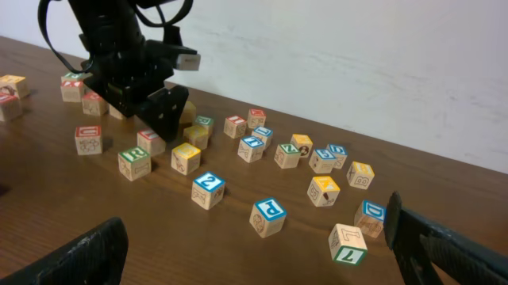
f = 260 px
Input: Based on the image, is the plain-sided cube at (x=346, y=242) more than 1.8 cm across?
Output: yep
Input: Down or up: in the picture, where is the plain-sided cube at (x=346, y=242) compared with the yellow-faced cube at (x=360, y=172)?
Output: down
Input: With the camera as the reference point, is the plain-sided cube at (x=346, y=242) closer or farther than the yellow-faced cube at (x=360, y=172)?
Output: closer
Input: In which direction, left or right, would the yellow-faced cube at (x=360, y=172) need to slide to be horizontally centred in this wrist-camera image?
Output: left
